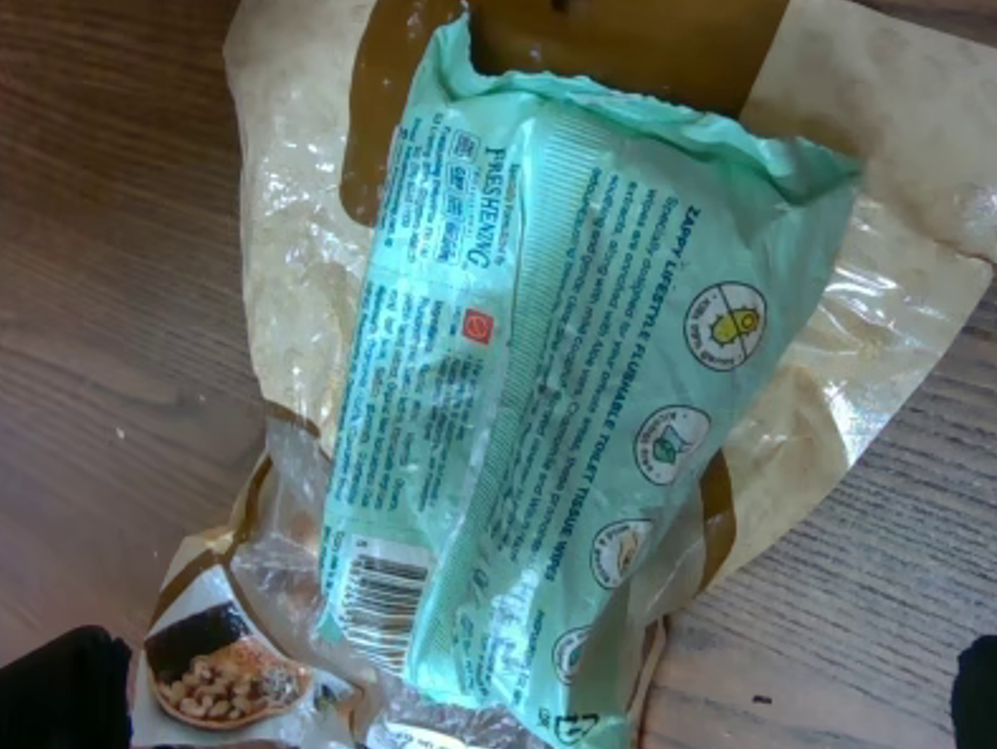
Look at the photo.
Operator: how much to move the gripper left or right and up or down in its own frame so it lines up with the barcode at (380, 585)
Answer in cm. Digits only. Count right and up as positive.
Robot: [-3.3, -2.6]
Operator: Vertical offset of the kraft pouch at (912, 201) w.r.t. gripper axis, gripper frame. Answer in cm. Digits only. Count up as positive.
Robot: 4.3
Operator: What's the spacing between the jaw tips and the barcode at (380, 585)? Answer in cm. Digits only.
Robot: 6.4
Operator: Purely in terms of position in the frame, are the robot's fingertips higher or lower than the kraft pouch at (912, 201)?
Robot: lower
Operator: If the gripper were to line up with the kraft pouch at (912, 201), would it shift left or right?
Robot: right
